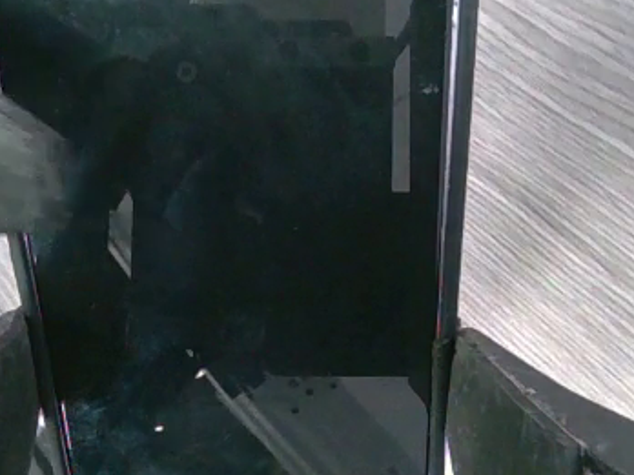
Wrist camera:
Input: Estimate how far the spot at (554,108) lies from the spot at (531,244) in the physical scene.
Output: 4.8 cm
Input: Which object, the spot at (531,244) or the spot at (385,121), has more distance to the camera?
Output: The spot at (531,244)
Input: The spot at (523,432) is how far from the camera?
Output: 10.4 cm
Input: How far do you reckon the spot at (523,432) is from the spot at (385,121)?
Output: 4.9 cm
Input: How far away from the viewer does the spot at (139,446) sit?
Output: 14.3 cm
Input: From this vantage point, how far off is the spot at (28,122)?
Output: 9.6 cm
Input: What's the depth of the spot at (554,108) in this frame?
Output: 27.8 cm
